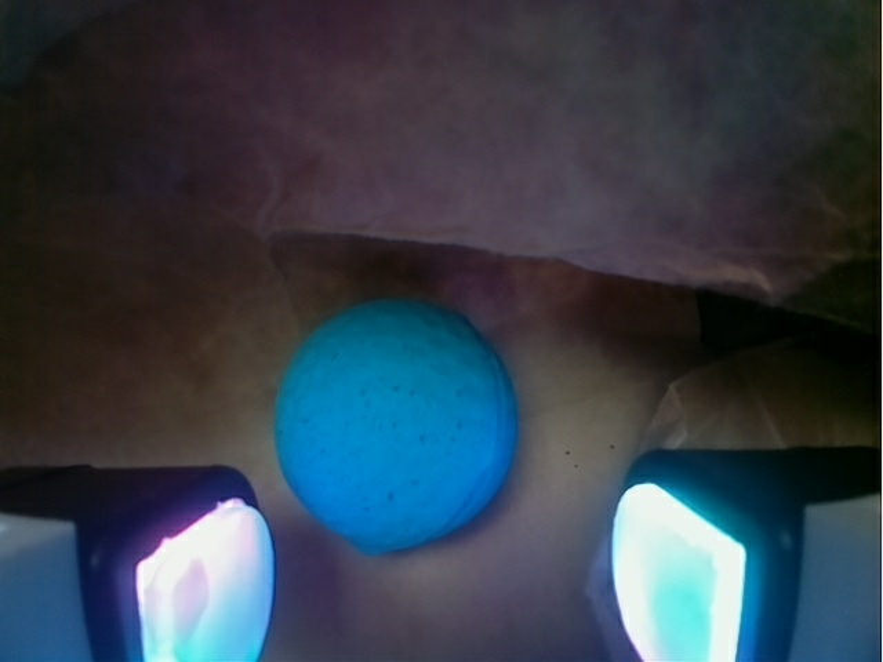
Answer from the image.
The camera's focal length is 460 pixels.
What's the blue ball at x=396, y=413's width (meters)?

0.037 meters

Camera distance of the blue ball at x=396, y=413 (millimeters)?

63 millimeters

